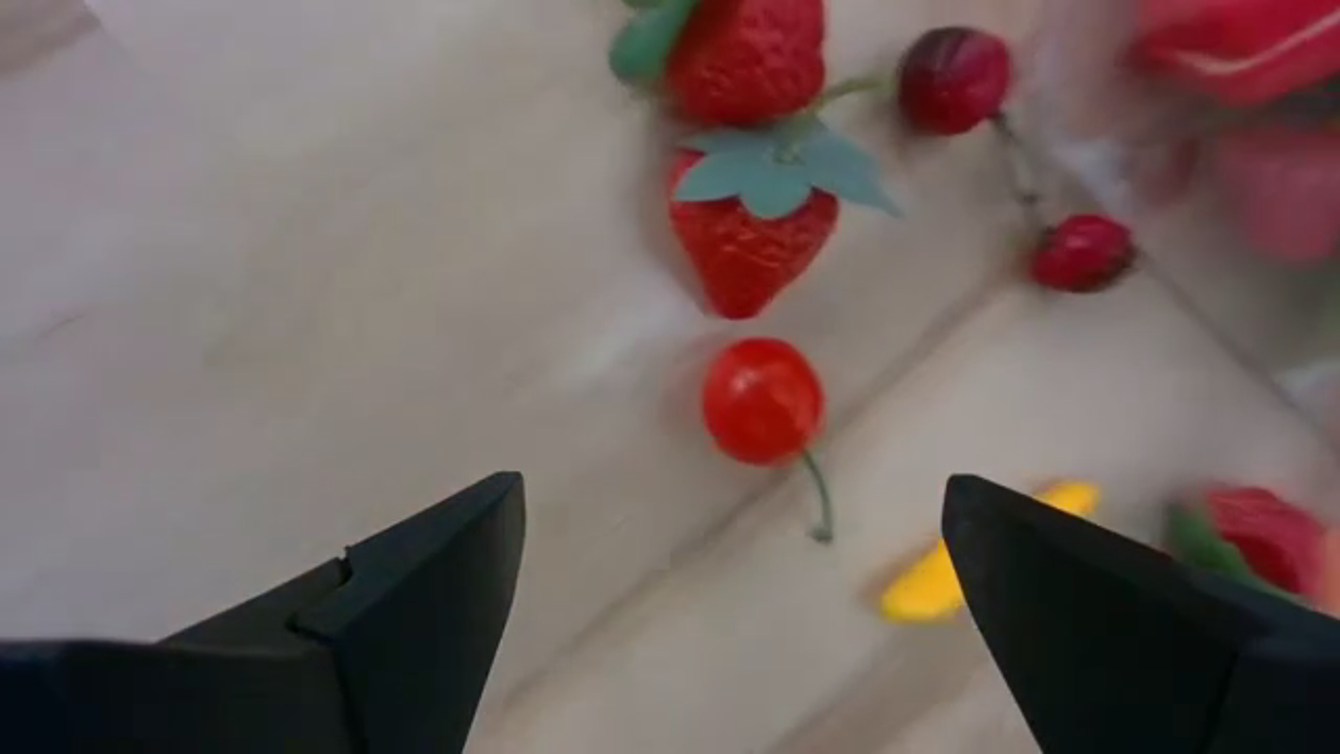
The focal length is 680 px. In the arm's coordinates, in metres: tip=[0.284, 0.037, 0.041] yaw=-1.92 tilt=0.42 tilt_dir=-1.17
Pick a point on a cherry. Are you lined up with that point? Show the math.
Cherry: at (763, 403)
Going straight down, the gripper lands at: (663, 458)
Gap right in the image ≈ 0.015 m
Gap up in the image ≈ 0.013 m
Image right, in the arm's axes = (cos(yaw), sin(yaw)) = (cos(-1.92), sin(-1.92)) = (-0.342, -0.940)
Image up, in the arm's axes = (-sin(yaw), cos(yaw)) = (0.940, -0.342)
Move = gap right × image right + gap up × image up = 0.015 × (-0.342, -0.940) + 0.013 × (0.940, -0.342) = (0.007, -0.019) m
Target = tip + move = (0.284, 0.037) + (0.007, -0.019) = (0.291, 0.018) m
Distance to move = √(0.007² + (-0.019)²) = 0.02025 m
Lined up (within 0.02 m)? 0.02025 ≥ 0.02, so no
